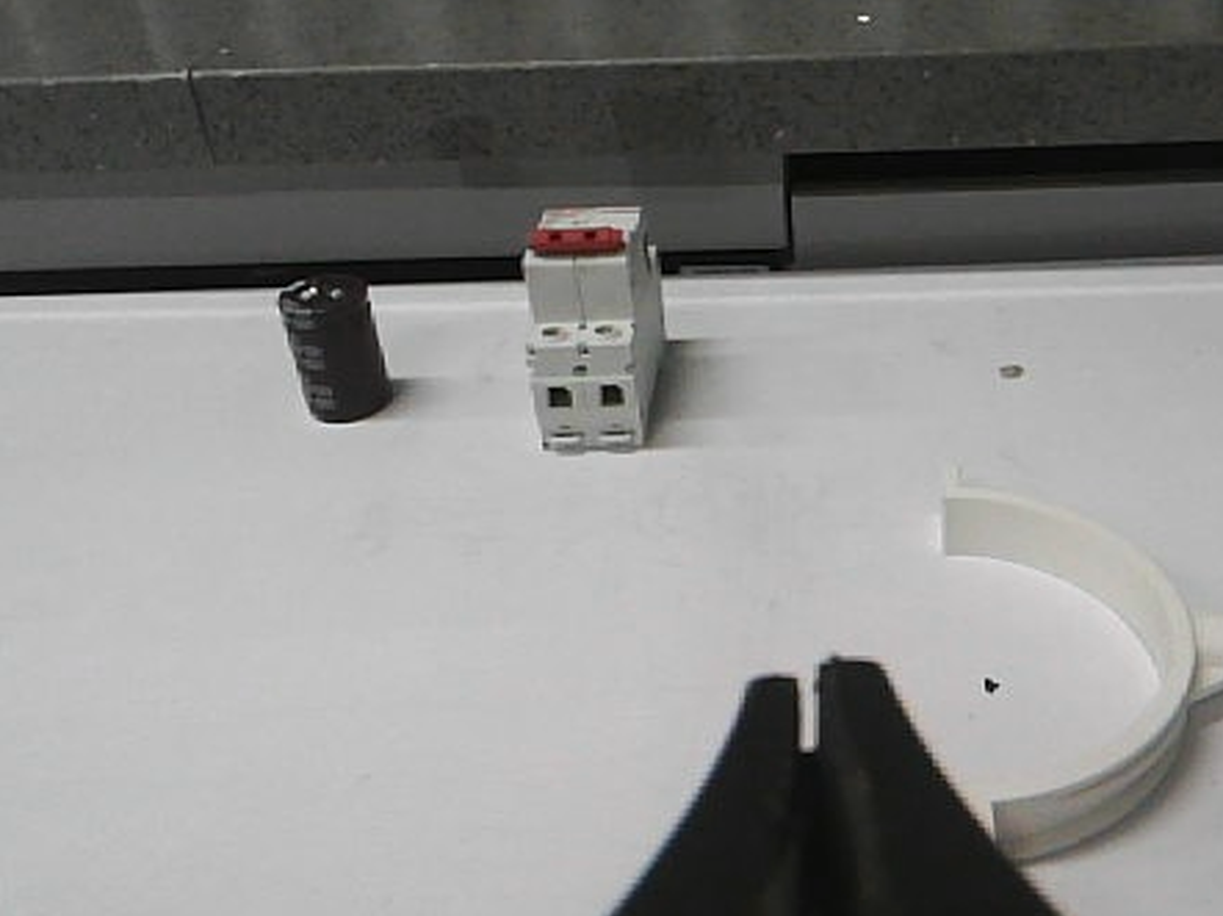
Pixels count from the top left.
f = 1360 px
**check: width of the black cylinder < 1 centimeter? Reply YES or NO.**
NO

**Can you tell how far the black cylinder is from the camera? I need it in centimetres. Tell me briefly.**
The black cylinder has a depth from the camera of 47.5 centimeters.

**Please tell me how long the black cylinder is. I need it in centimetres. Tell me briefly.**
In real life, the black cylinder is about 5.3 centimeters long.

